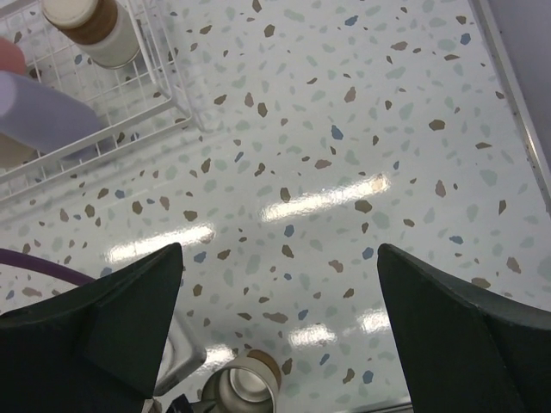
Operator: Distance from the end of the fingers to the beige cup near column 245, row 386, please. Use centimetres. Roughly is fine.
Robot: 33 cm
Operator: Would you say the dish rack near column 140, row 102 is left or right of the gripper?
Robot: left
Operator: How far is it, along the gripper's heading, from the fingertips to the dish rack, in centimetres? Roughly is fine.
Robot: 34 cm
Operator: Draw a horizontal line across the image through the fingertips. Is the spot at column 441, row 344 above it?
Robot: no
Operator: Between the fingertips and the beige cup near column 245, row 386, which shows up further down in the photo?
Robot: the beige cup near column 245, row 386
